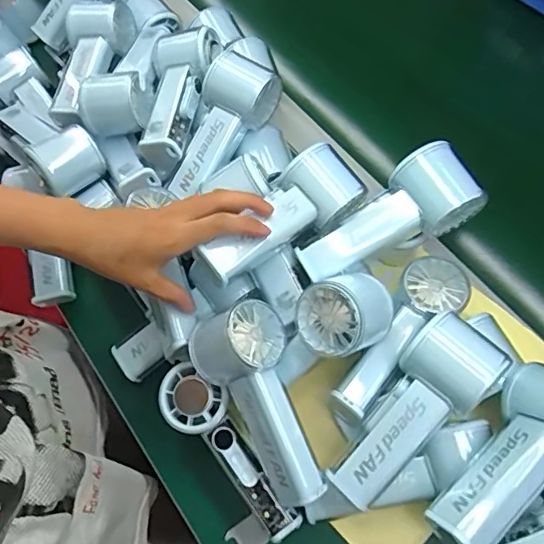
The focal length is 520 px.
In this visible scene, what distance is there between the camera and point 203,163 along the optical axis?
48.4 cm

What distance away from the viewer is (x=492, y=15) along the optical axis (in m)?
0.712

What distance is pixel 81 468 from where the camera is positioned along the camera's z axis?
1.334ft

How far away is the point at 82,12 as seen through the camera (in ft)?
1.799

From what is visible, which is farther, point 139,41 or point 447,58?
point 447,58

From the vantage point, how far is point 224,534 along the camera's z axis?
1.454 ft

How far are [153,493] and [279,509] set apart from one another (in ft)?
0.479

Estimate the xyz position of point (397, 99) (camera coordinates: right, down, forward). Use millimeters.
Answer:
(253, -352, 1061)

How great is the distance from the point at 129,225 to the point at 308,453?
21.5cm

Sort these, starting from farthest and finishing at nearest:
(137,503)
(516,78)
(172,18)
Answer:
(516,78) > (172,18) > (137,503)

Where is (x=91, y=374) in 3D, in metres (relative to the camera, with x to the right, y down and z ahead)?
(-0.187, 0.106, 0.538)

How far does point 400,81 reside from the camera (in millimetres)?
1033

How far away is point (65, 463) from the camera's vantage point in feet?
1.283

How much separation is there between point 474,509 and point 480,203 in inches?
8.56

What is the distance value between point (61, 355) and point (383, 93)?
2.735 feet

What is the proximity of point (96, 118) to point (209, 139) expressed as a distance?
12.0cm

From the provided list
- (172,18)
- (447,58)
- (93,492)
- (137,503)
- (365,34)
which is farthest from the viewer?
(365,34)

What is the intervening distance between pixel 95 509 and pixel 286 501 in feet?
0.494

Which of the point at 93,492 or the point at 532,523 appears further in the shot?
the point at 93,492

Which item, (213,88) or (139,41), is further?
(139,41)

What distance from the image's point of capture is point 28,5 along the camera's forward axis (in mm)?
633

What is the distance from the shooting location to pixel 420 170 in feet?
1.387

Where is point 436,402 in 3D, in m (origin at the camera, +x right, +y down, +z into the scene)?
(0.117, 0.093, 0.385)
